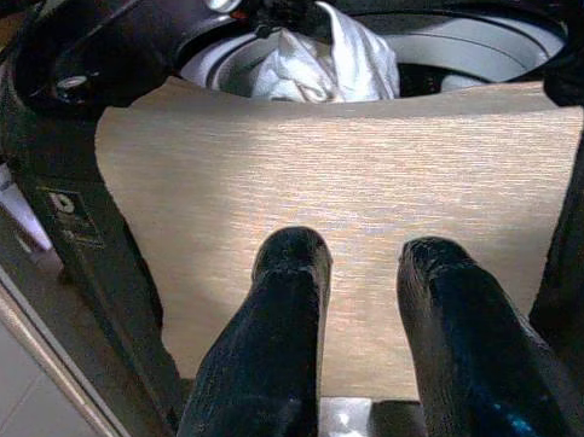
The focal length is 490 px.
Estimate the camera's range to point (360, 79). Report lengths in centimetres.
40.0 cm
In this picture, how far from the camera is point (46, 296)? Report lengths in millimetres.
464 mm
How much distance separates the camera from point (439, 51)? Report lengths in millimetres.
699 mm
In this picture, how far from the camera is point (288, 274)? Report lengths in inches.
3.0 in
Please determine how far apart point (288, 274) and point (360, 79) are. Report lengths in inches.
13.9 in
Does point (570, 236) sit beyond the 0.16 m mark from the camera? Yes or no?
yes
